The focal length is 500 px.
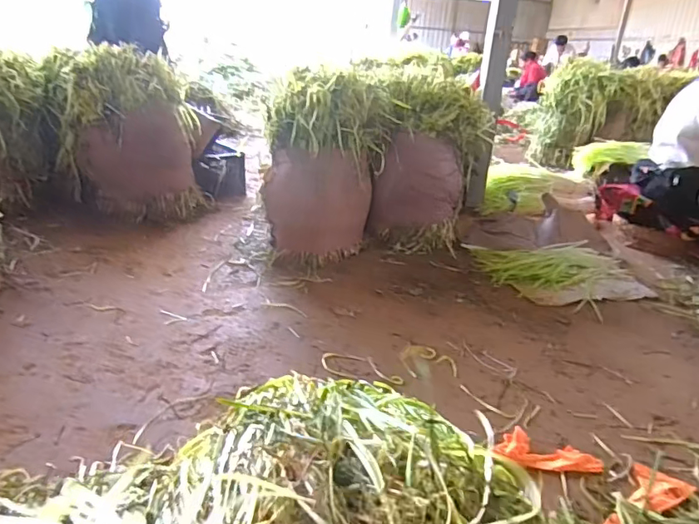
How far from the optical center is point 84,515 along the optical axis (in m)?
0.420

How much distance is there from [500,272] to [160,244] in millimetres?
1437

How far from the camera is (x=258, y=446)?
0.608 metres

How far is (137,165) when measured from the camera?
2266 mm

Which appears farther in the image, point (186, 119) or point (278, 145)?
point (186, 119)

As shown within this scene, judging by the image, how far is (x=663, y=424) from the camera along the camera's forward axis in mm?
1276

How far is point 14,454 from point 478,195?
223.4 cm

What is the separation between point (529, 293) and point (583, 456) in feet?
2.681

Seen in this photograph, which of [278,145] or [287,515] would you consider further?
[278,145]

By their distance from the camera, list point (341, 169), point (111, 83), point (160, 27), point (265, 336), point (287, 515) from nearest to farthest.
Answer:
1. point (287, 515)
2. point (265, 336)
3. point (341, 169)
4. point (111, 83)
5. point (160, 27)

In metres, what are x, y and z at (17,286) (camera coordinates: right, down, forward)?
(-1.075, 0.079, 1.631)

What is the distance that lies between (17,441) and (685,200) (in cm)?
246.9

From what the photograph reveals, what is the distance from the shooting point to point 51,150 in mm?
2292

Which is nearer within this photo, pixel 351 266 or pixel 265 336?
pixel 265 336

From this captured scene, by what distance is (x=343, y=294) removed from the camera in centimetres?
180.6

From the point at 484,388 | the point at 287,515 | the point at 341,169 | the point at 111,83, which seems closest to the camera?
the point at 287,515

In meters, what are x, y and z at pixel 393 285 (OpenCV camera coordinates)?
(0.164, 0.089, 1.888)

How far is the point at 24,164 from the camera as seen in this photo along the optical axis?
2206mm

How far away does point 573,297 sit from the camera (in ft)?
6.055

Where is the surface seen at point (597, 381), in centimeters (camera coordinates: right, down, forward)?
(68.9, 33.2, 140.4)

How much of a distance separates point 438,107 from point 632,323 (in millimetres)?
1080

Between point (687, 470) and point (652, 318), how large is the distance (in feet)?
2.396

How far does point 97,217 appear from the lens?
2322 mm
